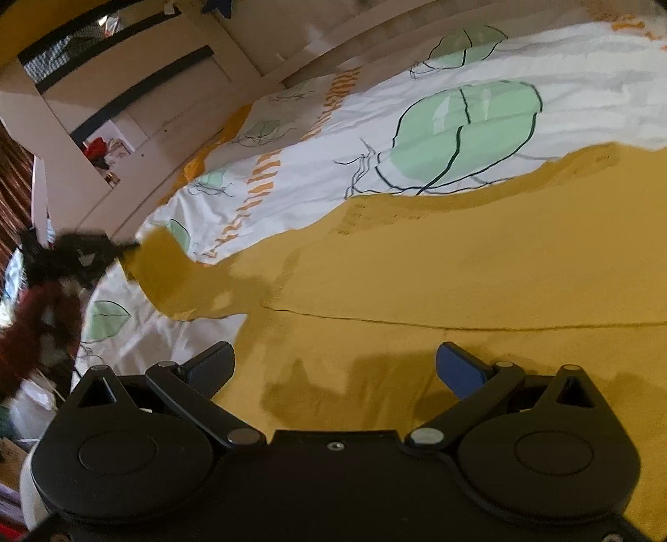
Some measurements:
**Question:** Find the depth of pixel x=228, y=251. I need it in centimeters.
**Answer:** 47.2

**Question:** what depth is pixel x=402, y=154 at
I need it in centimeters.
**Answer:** 36.2

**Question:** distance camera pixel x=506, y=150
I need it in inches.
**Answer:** 10.0

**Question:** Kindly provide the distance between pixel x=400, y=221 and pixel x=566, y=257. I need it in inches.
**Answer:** 6.0

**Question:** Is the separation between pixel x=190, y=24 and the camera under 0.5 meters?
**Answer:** No

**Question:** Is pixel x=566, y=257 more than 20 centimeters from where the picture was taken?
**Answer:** No

